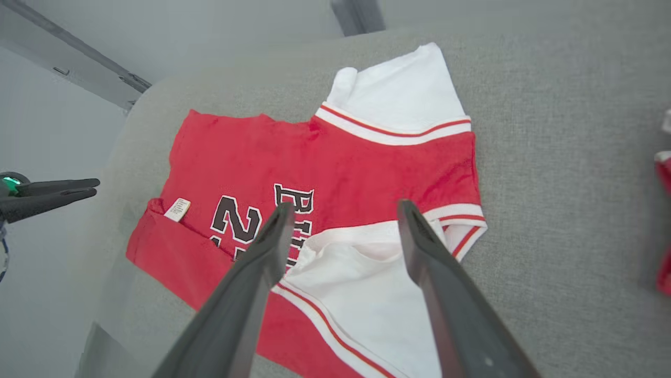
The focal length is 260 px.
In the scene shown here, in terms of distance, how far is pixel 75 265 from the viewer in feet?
1.660

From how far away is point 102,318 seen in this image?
0.413 metres

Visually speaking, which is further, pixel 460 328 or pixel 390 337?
pixel 390 337

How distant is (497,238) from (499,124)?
0.097 meters

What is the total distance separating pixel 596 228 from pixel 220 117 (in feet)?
1.442

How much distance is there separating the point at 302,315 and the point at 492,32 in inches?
13.23

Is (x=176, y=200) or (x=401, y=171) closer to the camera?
(x=401, y=171)

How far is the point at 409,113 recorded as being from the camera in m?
0.255

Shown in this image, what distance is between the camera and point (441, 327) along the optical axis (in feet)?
0.220

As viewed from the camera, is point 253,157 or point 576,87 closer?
point 576,87

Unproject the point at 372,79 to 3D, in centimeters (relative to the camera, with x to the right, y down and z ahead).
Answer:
(4.4, -12.4, 29.1)

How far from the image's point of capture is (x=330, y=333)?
0.208 meters

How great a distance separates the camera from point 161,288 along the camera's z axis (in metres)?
0.347

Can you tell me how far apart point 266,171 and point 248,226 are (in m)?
0.066

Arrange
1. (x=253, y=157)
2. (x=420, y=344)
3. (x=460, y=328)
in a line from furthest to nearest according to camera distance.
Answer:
1. (x=253, y=157)
2. (x=420, y=344)
3. (x=460, y=328)

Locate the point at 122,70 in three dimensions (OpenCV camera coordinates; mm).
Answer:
(-921, -520, 1092)

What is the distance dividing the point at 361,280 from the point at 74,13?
50.31 inches

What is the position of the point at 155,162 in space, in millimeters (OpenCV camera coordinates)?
(-313, -47, 448)

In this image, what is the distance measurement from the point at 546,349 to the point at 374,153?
0.635 feet

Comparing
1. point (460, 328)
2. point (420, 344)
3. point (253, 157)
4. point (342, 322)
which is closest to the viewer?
point (460, 328)

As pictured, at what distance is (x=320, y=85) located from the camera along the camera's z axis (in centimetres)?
32.9

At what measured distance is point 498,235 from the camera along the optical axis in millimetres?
193

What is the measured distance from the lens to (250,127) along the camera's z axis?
0.349 m
